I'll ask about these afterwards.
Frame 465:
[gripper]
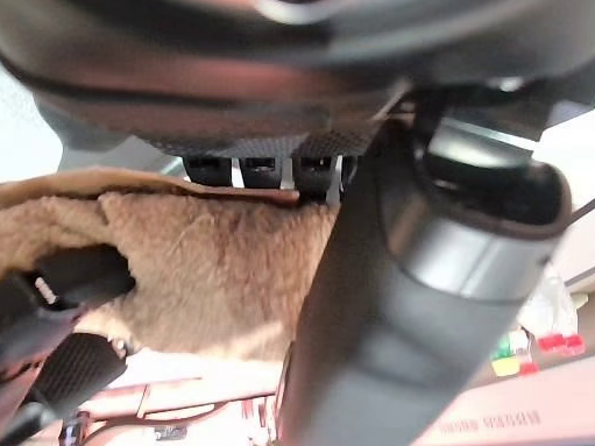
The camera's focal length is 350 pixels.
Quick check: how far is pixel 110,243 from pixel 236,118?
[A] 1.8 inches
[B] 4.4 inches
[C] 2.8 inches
C
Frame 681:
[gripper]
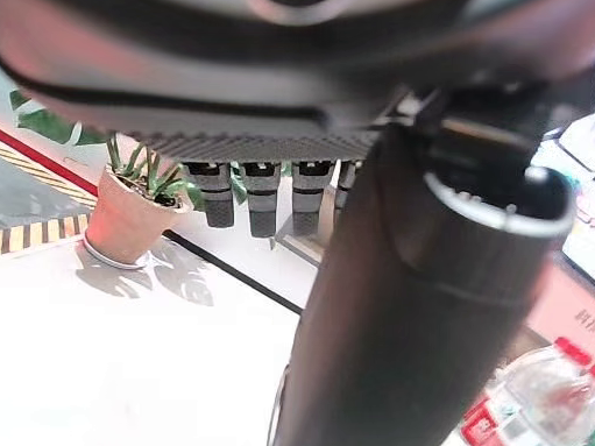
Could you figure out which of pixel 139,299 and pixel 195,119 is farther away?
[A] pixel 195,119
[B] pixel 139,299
B
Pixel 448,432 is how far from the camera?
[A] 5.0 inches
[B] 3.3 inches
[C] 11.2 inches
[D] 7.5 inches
B
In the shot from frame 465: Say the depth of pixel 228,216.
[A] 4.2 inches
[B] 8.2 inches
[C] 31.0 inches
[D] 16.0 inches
A
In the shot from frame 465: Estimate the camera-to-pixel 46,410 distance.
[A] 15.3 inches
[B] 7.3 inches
B
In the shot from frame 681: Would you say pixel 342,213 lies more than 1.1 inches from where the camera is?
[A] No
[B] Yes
B
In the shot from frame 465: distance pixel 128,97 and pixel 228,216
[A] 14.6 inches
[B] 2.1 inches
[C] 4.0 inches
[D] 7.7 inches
B
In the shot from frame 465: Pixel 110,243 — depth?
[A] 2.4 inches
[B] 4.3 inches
B
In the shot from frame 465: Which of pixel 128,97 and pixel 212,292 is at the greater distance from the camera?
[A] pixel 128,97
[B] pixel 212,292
B
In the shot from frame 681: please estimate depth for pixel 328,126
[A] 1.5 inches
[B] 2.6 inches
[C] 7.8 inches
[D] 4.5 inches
B
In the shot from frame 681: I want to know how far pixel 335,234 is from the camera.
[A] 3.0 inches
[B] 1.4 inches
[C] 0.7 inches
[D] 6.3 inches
A
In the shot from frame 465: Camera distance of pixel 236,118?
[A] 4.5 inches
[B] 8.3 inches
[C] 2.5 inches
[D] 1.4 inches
C
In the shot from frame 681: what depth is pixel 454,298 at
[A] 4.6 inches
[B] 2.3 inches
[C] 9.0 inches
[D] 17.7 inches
B
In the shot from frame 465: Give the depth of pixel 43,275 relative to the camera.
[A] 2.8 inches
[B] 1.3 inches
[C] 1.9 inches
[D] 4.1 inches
D
